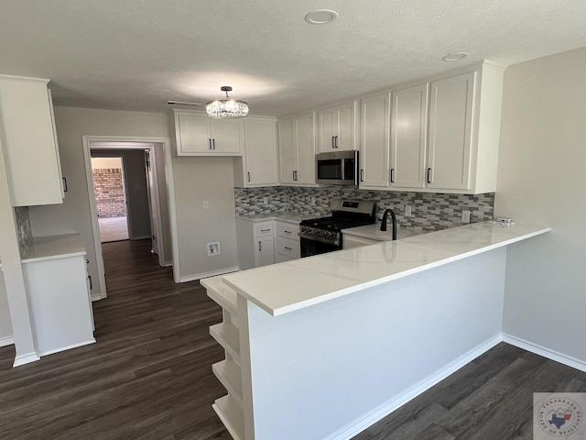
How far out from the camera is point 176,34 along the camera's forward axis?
185 cm

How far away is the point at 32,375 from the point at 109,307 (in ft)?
4.34

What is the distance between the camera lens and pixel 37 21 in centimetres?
167

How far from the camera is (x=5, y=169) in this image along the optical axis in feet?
8.59

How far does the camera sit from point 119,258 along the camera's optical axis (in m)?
6.37

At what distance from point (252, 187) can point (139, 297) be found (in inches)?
83.8

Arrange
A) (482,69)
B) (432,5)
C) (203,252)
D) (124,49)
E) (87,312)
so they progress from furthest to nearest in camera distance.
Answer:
(203,252) > (87,312) > (482,69) > (124,49) > (432,5)

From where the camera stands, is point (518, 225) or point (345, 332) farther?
point (518, 225)

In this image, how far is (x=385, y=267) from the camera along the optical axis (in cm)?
176

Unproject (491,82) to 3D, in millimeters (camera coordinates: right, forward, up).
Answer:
(1544, 2615, 1073)

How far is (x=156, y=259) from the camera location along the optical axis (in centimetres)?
619

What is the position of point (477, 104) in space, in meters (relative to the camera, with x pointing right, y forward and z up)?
(1.42, 2.59, 0.89)

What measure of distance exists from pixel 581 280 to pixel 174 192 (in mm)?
4409

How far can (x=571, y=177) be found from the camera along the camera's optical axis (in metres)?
2.43

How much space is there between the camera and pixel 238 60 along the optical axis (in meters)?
2.30

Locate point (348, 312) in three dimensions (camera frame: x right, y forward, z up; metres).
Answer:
(0.31, 1.86, -0.51)

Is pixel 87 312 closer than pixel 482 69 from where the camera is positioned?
No

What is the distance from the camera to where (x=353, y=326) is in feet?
6.24

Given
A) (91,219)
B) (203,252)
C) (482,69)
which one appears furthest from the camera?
(203,252)

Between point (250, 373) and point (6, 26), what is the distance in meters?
2.12

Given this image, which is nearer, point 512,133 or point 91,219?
point 512,133

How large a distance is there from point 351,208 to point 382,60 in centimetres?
204

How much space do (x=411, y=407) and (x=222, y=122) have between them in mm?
3789
